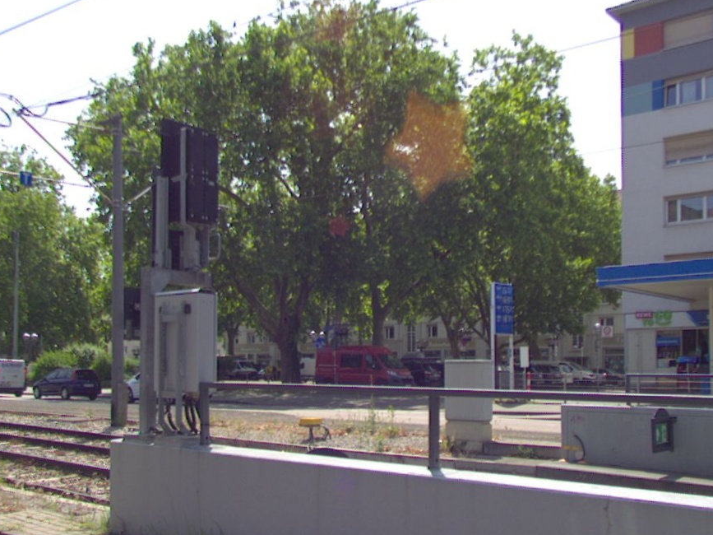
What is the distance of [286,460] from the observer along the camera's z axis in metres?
14.6

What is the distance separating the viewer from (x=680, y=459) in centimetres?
1116

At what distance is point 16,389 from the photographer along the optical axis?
137ft

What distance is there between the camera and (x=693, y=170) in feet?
131

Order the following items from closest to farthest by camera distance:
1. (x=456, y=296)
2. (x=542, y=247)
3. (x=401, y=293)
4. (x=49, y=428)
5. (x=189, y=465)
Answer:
(x=189, y=465)
(x=49, y=428)
(x=401, y=293)
(x=542, y=247)
(x=456, y=296)

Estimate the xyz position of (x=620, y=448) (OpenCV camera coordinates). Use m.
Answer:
(3.81, 2.55, 11.78)

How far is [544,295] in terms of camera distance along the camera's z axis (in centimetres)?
5682

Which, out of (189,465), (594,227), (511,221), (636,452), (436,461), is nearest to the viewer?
(636,452)

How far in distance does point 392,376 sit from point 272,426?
2425 cm

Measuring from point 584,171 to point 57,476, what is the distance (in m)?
43.2

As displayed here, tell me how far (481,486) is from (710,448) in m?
3.18

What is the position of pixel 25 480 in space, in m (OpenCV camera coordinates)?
(-4.96, 3.09, 11.93)

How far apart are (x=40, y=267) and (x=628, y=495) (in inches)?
2975

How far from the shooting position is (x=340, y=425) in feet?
51.5

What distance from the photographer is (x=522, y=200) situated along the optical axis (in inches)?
1761

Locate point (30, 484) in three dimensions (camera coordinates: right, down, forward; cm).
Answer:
(-482, 309, 1172)

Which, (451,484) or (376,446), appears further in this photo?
(376,446)

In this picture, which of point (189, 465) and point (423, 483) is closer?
point (423, 483)

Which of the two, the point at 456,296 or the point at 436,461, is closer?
the point at 436,461

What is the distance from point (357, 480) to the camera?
12.7 m

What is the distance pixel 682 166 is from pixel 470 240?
1103cm

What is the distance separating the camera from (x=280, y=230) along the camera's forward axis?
38049mm

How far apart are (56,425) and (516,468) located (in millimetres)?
13646
